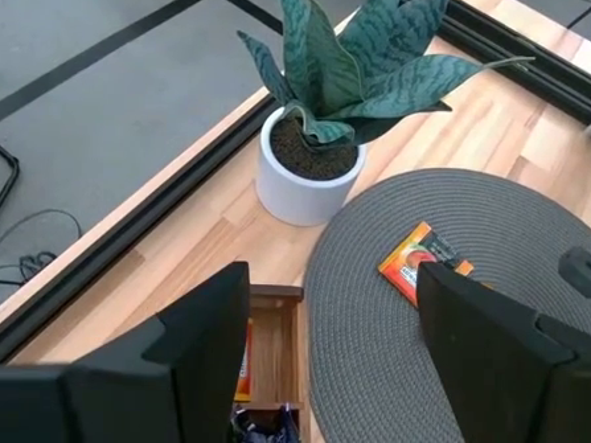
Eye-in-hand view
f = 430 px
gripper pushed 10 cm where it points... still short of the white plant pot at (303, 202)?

Yep.

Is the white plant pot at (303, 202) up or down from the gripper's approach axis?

Down.

